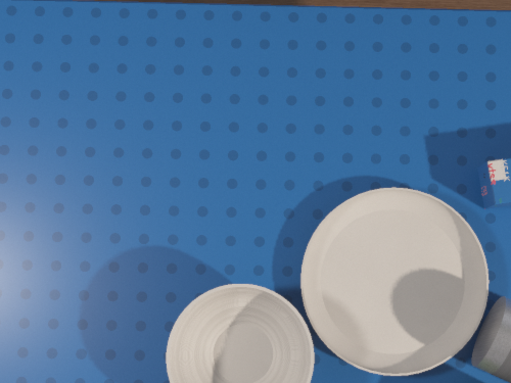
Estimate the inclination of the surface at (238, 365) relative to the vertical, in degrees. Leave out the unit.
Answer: 90
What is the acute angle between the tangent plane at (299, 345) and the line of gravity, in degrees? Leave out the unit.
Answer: 30
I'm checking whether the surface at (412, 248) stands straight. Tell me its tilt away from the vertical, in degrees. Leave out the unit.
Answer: 90
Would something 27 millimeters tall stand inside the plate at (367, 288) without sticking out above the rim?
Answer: No.
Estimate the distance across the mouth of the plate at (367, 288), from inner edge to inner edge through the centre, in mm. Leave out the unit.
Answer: 157
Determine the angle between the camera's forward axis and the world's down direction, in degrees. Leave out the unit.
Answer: 7
